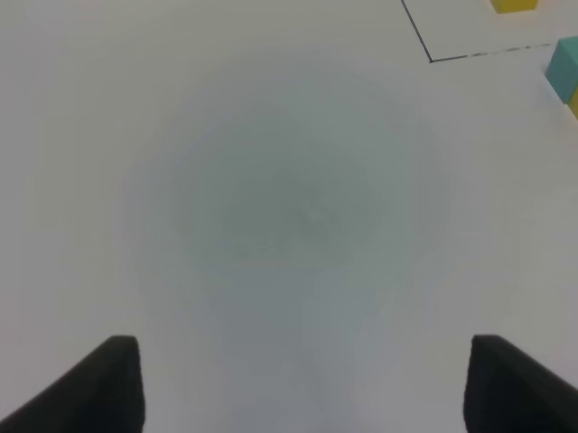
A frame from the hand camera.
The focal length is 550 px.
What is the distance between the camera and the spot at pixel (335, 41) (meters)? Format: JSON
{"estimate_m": 0.534}
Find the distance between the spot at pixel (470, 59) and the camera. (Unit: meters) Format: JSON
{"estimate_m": 0.521}
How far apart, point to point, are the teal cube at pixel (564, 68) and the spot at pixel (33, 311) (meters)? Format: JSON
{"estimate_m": 0.472}
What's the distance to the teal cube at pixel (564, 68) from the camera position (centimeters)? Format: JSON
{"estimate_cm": 48.8}
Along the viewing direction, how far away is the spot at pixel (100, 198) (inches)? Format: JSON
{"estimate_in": 16.7}
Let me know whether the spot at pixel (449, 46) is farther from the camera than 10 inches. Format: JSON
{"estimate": true}
